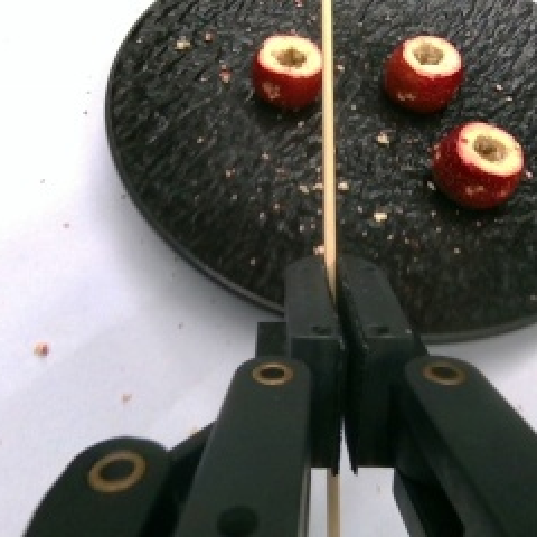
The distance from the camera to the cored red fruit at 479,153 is 181 millimeters.
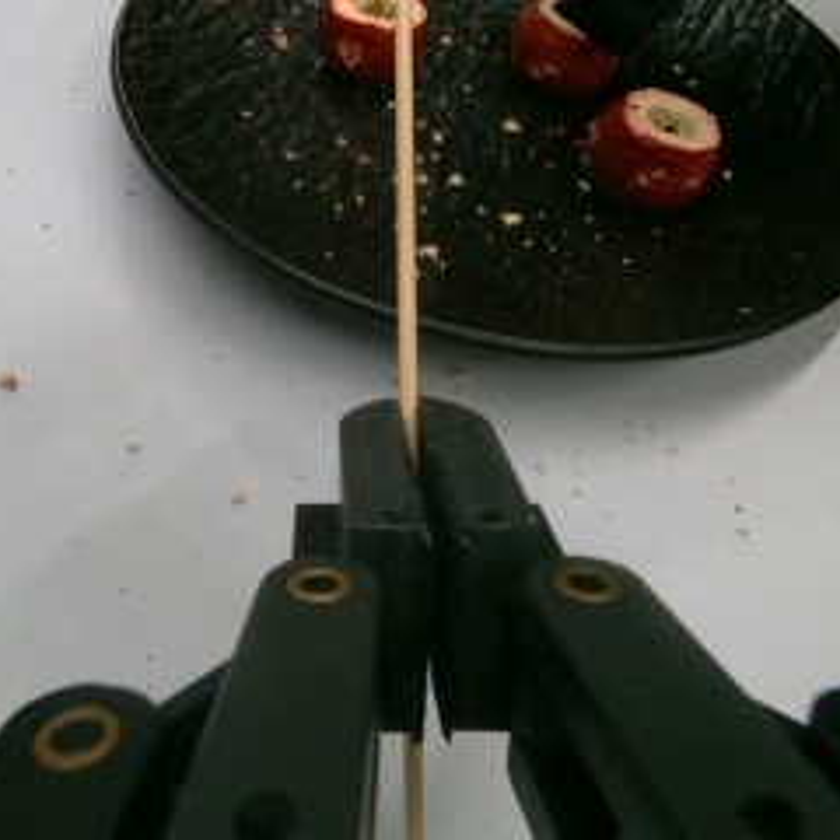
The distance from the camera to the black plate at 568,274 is 174 millimeters.
